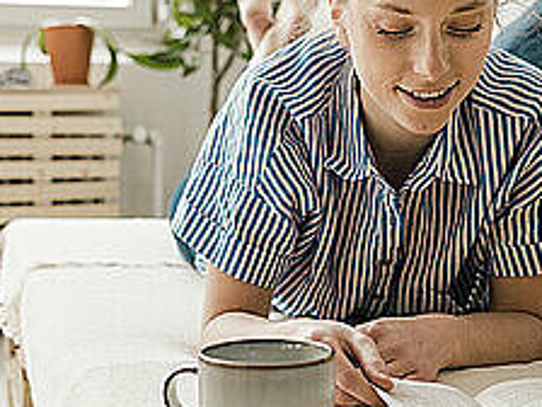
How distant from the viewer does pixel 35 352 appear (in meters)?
1.64

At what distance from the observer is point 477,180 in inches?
53.8

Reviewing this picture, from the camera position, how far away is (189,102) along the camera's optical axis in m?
4.12

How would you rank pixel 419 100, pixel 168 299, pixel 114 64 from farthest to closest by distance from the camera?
pixel 114 64 > pixel 168 299 > pixel 419 100

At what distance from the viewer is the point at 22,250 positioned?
226 centimetres

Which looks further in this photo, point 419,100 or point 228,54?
point 228,54

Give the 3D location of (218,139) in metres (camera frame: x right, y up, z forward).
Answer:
(-0.08, 0.10, 1.75)

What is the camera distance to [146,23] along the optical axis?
14.1 ft

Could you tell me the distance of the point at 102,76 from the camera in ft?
12.6

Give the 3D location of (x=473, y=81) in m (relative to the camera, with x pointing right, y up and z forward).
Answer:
(0.22, 0.13, 1.27)

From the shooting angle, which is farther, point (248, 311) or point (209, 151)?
point (209, 151)

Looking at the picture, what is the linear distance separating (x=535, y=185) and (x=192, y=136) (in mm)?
2842

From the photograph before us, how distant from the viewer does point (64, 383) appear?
1347 mm

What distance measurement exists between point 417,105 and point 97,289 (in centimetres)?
78

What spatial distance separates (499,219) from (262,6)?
113cm

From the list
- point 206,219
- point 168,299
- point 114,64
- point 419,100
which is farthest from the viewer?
point 114,64

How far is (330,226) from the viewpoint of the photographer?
1397mm

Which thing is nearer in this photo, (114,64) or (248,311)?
(248,311)

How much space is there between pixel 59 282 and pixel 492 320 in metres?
0.84

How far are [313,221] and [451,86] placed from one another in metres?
0.26

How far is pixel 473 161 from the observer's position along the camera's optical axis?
1361mm

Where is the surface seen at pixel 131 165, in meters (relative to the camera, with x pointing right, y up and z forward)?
(-0.49, 0.13, 4.09)

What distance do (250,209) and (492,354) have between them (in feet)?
1.04
